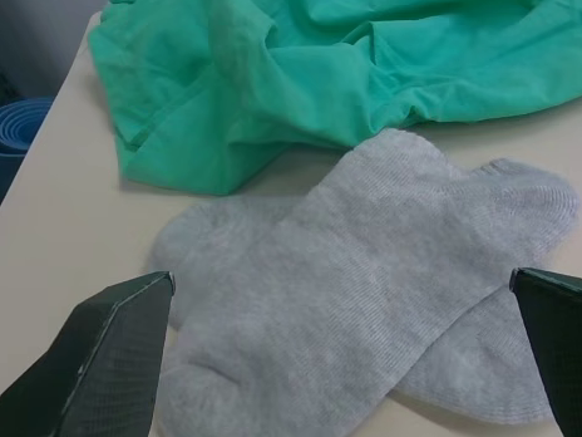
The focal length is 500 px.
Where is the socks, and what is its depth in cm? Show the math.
Location: (365, 295)
Edges: (176, 337), (547, 258)
Apparent size = sqrt((547 - 176)^2 + (337 - 258)^2) = 379 px
True size: about 14.3 cm
Distance from the camera = focal length * true size / apparent size = 500 * 14.3 / 379 = 18.9 cm
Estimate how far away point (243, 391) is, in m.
0.174
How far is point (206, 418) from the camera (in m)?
0.172
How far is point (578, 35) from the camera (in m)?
0.252
